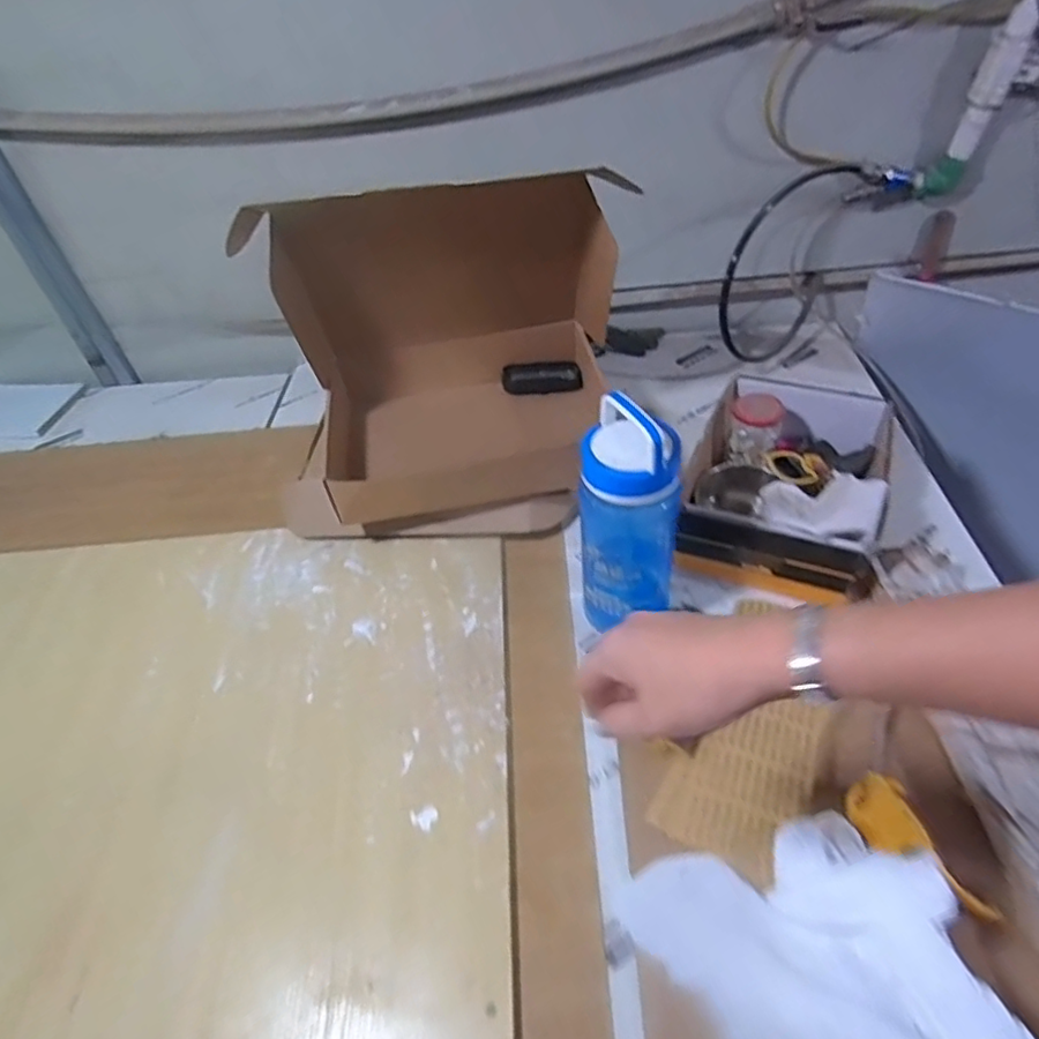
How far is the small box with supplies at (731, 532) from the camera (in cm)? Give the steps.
Endpoints: (716, 401), (855, 598)
Real span ≈ 31.5 cm
Apparent span = √((855 − 716)² + (598 − 401)²) = 241 px
Focal length ≈ 660 px
Depth = focal length × real span / apparent span = 660 × 31.5 / 241 = 86.3 cm
